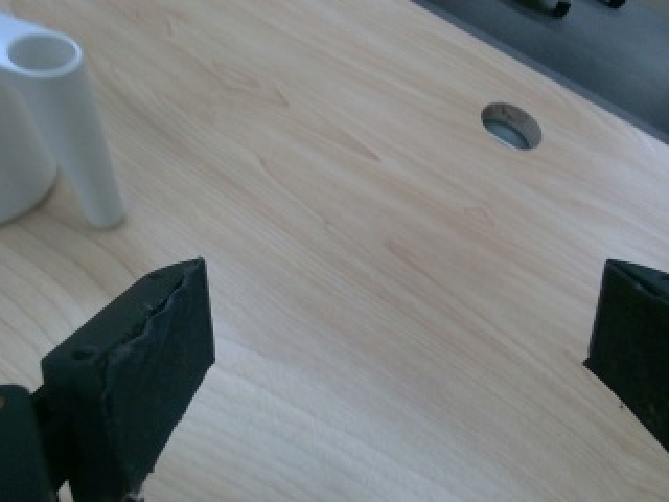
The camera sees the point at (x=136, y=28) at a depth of 31.8cm.
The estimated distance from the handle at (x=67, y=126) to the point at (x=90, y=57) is 15.7cm.
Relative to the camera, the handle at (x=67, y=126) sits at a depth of 17.2cm.
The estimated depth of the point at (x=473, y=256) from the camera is 26.7cm.
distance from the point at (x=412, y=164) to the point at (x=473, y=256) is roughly 7.4cm
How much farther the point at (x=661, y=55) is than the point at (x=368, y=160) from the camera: 128.8cm.
